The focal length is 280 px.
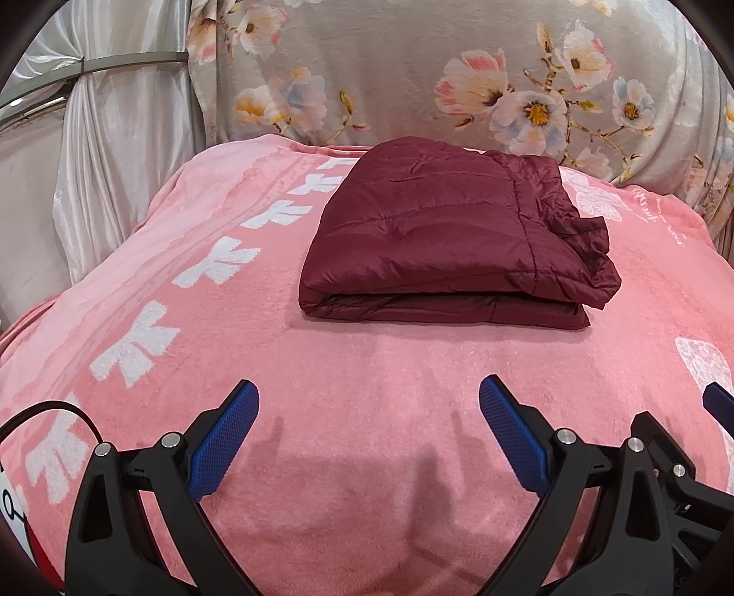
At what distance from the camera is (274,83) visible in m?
0.552

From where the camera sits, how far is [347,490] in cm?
11.7

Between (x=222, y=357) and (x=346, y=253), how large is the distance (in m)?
0.123

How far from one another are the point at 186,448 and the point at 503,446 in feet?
0.339

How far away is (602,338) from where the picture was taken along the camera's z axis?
6.81 inches

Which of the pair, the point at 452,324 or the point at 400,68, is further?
the point at 400,68

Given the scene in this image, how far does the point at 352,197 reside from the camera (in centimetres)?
24.4

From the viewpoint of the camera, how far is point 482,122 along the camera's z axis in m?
0.546

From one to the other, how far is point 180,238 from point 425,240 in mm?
432

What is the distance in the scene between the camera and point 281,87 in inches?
22.02

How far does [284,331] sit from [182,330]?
0.104m

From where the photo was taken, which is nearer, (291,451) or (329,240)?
(291,451)

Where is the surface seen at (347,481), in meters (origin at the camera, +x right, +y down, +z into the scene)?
(-0.010, 0.093, 0.121)

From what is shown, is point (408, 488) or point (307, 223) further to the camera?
point (307, 223)

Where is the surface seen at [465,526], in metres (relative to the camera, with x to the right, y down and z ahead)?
(0.047, 0.108, 0.095)

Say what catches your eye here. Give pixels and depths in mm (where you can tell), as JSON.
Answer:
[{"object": "metal rail", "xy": [114, 63]}, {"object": "grey floral cloth", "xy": [459, 74], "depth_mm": 456}, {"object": "dark red quilted jacket", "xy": [450, 234], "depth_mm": 183}, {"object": "pink blanket", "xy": [358, 381], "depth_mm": 172}]

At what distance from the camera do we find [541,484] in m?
0.053

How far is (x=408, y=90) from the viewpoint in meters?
0.519
